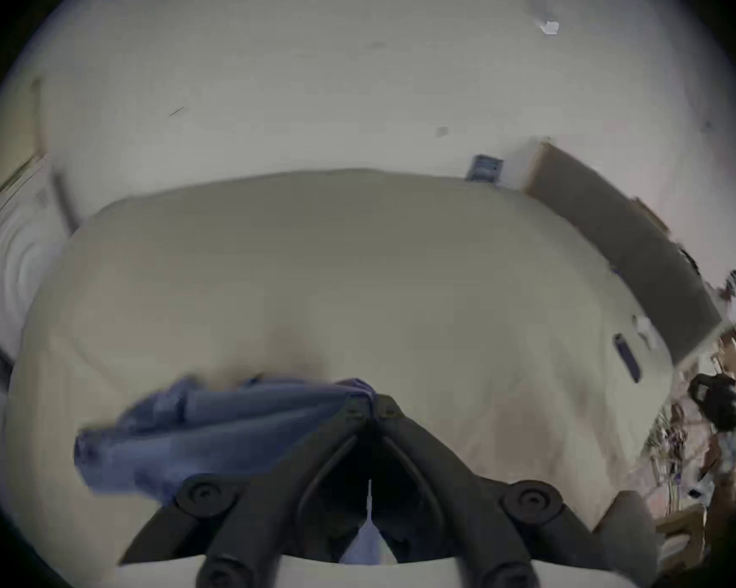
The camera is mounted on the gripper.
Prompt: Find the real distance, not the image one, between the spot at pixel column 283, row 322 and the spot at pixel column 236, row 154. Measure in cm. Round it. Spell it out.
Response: Seventy-one centimetres.

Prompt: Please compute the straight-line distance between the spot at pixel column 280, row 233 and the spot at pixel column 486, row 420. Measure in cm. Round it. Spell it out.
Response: Fifty-two centimetres.

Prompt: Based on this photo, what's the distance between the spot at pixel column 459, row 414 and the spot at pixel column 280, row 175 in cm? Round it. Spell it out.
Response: Eighty-five centimetres.

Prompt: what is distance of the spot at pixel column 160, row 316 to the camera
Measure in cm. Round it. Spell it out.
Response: Thirty centimetres.

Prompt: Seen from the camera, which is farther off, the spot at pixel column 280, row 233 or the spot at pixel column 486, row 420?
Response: The spot at pixel column 280, row 233.

